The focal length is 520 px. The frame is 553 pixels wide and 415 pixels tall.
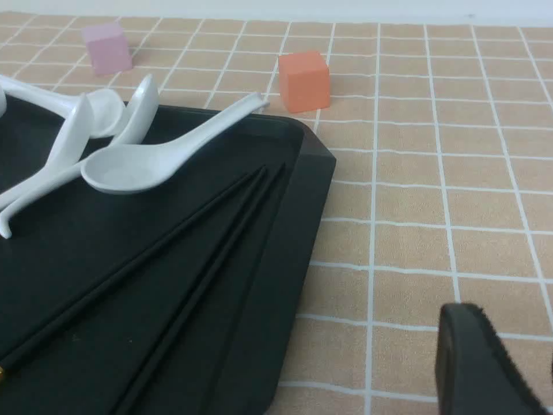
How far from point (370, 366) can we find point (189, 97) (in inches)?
11.67

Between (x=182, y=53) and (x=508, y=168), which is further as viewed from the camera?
(x=182, y=53)

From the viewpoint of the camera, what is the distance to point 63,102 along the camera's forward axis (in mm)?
417

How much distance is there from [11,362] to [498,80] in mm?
415

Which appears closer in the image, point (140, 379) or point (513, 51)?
point (140, 379)

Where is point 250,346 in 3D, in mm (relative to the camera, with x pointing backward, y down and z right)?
(-240, 64, -12)

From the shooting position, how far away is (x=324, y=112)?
43.0 cm

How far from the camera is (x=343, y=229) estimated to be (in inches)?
12.80

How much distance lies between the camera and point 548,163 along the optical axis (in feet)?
1.172

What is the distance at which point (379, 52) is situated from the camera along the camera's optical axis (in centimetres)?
50.3

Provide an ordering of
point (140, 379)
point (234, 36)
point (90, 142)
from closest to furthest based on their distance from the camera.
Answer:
point (140, 379) < point (90, 142) < point (234, 36)

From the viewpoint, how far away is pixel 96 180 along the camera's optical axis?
13.79 inches

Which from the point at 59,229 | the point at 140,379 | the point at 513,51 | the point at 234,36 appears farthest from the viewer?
the point at 234,36

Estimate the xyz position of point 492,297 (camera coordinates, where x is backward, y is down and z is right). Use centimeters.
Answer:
(-27.6, 4.9, 11.7)

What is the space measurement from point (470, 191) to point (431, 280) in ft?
0.281

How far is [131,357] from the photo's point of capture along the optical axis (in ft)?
0.878

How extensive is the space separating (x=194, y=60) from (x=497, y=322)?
371mm

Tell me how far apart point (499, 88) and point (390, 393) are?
0.304 meters

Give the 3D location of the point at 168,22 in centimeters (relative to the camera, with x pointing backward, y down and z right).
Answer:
(-58.0, -20.0, -11.6)

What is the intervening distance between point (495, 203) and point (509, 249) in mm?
42

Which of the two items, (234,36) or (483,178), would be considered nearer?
(483,178)

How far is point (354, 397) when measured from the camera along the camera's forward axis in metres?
0.241

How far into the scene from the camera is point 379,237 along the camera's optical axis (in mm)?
317
